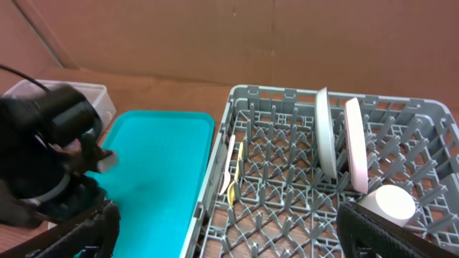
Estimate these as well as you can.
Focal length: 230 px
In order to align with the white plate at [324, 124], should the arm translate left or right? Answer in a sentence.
To line up with the white plate at [324, 124], the gripper must shift right.

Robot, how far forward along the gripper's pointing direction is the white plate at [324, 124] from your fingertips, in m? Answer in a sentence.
Moving straight along its axis, the tool tip reaches the level of the white plate at [324, 124] after 0.288 m.

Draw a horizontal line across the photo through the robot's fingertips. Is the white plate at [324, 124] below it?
No.

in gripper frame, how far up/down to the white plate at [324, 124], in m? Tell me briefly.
Shift 0.085 m down.

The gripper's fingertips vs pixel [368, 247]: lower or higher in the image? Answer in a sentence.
In the image, the gripper's fingertips appear higher than pixel [368, 247].

